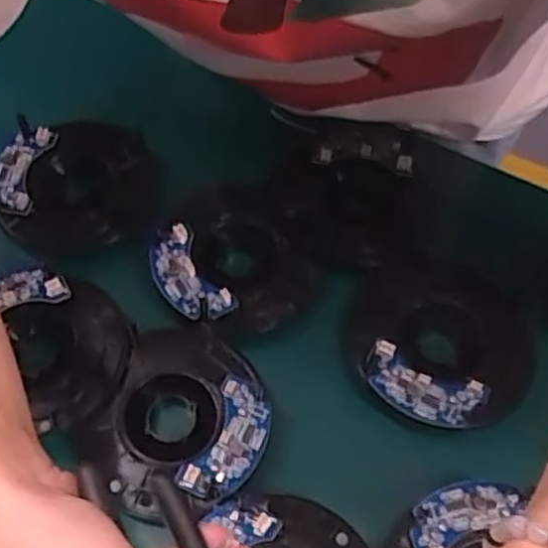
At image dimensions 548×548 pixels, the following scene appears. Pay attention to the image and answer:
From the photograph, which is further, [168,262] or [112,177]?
[112,177]

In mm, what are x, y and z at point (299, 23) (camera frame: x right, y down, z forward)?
(11, -114, 326)

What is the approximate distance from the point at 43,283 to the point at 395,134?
0.791 ft

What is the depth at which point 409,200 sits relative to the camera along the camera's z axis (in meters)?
0.452

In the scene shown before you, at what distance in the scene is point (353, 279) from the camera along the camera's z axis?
0.439 meters

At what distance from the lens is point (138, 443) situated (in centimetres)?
35.8

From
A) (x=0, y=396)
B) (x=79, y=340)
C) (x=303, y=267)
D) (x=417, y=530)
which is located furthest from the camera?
(x=303, y=267)

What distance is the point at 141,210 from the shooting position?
44.8 cm

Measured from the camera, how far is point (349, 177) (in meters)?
0.454

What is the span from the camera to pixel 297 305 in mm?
425

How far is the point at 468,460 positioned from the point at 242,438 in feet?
0.459

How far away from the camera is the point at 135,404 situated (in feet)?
1.209

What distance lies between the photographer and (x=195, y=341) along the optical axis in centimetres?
40.7

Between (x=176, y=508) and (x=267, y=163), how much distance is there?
28.0 centimetres

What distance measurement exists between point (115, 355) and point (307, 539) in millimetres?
143

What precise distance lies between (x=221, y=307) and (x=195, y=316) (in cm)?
1.6

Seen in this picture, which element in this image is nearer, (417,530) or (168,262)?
(417,530)

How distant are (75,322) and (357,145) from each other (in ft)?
0.694

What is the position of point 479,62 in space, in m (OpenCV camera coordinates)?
(0.113, -0.117, 0.401)

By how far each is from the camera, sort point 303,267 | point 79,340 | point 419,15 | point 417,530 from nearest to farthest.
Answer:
point 419,15 → point 417,530 → point 79,340 → point 303,267

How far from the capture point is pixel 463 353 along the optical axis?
39.7 cm

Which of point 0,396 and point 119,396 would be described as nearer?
point 0,396

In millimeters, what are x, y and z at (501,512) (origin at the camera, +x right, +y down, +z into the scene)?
(111, 117, 342)
